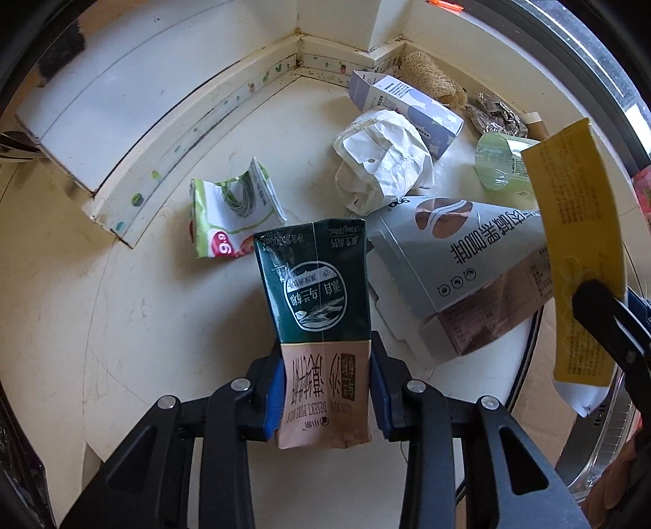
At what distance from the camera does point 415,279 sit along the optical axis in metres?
0.143

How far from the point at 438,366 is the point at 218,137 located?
0.816ft

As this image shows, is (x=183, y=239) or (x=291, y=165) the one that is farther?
(x=291, y=165)

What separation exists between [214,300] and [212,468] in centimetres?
11.8

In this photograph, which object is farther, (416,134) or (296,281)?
(416,134)

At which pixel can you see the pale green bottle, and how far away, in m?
[498, 162], 0.163 m

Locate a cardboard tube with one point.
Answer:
(531, 118)

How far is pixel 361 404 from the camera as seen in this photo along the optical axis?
0.099 metres

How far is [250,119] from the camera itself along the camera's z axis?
186mm

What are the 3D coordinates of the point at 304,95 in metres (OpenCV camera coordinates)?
(-0.020, -0.177, 0.200)

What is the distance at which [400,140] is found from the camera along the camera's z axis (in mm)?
146

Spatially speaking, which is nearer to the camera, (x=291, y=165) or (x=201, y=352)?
(x=201, y=352)

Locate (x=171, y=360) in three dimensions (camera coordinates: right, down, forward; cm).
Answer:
(-10.0, 5.5, 13.6)

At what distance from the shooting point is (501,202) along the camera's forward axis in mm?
195

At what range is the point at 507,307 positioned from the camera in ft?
0.380

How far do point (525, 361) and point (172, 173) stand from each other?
33.5 centimetres

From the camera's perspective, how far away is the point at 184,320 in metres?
0.143

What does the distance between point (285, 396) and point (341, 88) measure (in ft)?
0.897

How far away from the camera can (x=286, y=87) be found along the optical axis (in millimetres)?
202
